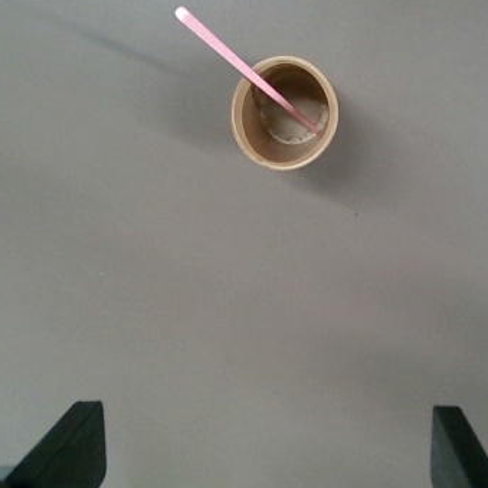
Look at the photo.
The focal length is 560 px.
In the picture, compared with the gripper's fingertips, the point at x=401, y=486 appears lower.
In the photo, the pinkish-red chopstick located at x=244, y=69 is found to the left of the gripper.
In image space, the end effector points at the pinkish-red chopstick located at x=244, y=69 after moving up.
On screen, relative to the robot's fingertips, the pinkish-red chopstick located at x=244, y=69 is higher.
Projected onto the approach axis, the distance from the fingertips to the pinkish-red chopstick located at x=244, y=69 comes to 10 inches.
